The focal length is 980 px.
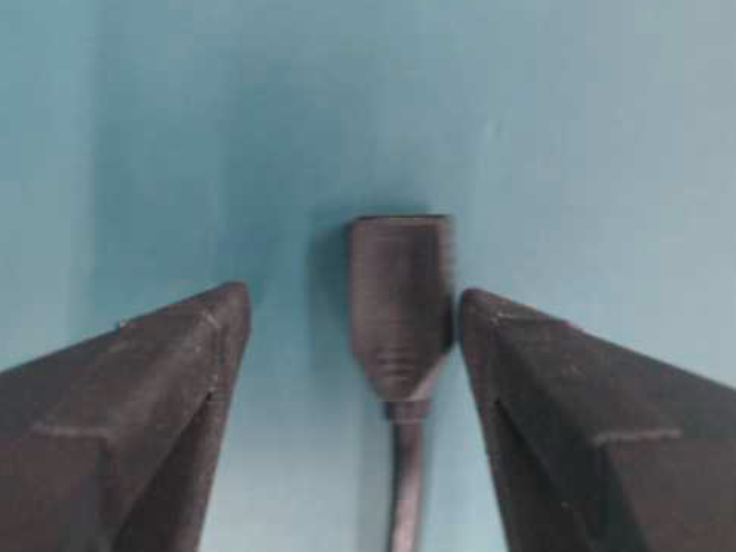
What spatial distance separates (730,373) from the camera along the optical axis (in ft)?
0.57

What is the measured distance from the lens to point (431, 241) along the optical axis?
165 mm

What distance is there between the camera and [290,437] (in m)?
0.17

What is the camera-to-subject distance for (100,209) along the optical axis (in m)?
0.17

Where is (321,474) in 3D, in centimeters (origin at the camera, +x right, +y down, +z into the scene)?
(-0.8, 3.6, 17.5)

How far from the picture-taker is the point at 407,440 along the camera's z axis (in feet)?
0.56

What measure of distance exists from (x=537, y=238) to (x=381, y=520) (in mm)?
58

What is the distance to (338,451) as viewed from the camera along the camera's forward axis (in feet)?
0.57

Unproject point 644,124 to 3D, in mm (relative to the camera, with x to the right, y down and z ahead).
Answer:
(47, -26, 166)

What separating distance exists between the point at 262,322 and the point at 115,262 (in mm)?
28

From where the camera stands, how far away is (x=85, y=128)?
6.43 inches

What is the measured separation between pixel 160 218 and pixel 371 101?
0.04 m

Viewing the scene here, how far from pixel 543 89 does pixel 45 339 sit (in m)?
0.10

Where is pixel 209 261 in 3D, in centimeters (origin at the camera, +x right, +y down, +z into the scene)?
(-2.8, -0.3, 16.8)

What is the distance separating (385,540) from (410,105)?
7.8cm

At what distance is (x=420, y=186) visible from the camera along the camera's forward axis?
6.56 inches

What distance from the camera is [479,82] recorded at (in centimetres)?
16.4

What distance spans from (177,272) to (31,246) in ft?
0.08
